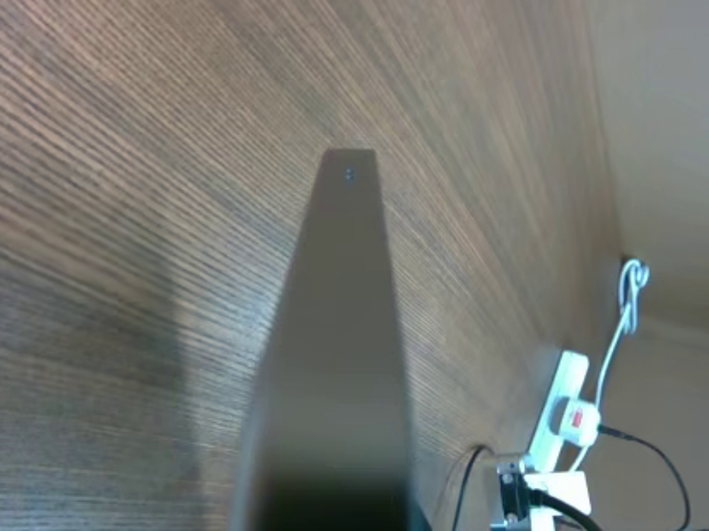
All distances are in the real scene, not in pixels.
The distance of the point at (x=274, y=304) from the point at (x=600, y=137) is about 50.3 cm.
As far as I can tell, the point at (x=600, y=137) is 60.8 cm from the camera.
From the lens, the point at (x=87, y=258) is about 16.2 cm away.
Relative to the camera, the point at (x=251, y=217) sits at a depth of 21.4 cm.
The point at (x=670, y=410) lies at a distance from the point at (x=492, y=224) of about 77.1 cm.
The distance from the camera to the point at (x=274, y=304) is 23.4 cm.
